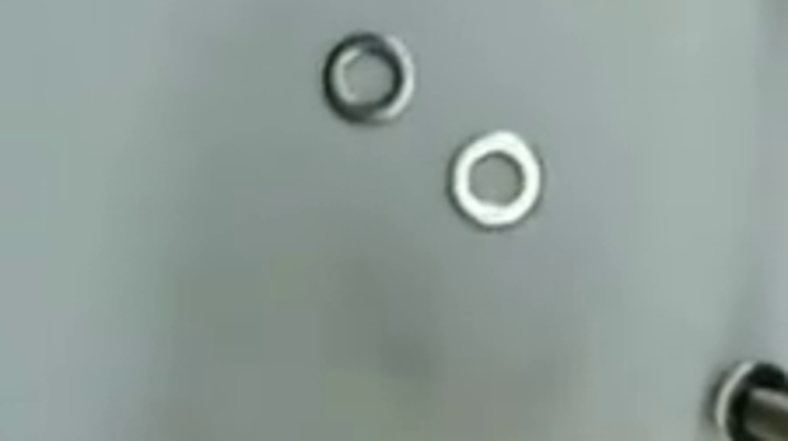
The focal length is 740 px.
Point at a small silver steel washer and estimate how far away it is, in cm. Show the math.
Position in the image: (495, 211)
Endpoints: (454, 202), (538, 160)
Size in pixels = sqrt((538 - 454)^2 + (202 - 160)^2) = 94 px
True size ≈ 1.9 cm
Distance = focal length * true size / size in pixels = 740 * 1.9 / 94 = 15.0 cm
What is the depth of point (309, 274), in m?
0.147
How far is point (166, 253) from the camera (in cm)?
14.6
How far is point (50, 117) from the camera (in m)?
0.150
